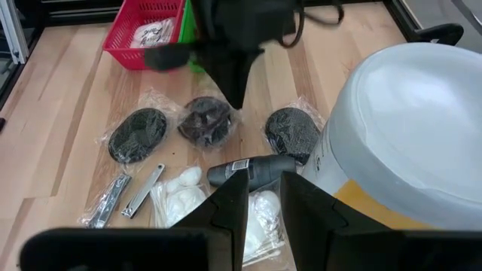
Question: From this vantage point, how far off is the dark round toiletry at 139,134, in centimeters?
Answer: 36.3

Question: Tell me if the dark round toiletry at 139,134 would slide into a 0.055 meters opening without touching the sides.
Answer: nope

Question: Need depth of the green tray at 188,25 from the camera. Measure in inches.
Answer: 17.1

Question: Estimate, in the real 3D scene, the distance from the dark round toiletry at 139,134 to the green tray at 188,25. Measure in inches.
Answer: 8.5

